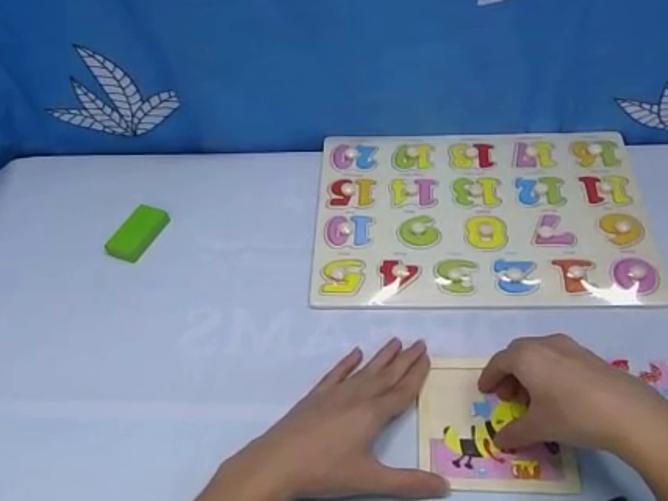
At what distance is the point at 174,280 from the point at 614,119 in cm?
45.3

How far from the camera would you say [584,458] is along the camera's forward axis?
51.3 centimetres

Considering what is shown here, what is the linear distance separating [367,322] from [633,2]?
1.210 ft

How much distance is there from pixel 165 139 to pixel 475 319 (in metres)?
0.380

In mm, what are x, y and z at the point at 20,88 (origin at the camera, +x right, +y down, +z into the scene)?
(-306, -176, 699)

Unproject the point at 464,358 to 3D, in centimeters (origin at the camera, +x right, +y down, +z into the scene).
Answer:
(10.3, 9.4, 56.9)

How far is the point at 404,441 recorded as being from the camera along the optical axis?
53.3cm

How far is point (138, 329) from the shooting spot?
60.8cm

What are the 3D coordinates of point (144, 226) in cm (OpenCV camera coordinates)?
(-17.5, -2.6, 67.0)

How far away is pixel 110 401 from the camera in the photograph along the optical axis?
0.570 meters

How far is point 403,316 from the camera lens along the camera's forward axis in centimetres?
59.3

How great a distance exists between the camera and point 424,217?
0.659 meters

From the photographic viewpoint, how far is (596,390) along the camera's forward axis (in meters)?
0.428

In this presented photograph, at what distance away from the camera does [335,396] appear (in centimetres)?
53.2

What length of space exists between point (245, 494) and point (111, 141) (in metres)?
0.452

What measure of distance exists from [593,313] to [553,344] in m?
0.134

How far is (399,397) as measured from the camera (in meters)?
0.526
